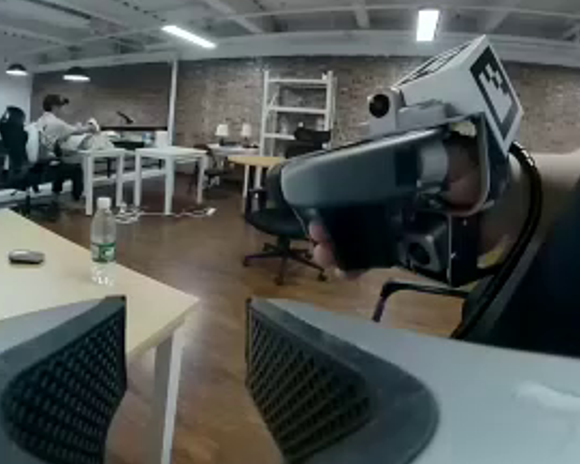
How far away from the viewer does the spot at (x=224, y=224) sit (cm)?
384.0 cm.

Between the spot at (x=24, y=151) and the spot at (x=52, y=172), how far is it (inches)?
19.7 in.

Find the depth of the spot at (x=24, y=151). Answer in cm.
232.6 cm.

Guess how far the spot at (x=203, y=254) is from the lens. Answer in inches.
115.4 in.

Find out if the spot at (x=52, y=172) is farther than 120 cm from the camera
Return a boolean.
True

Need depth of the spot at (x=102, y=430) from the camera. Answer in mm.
83 mm.

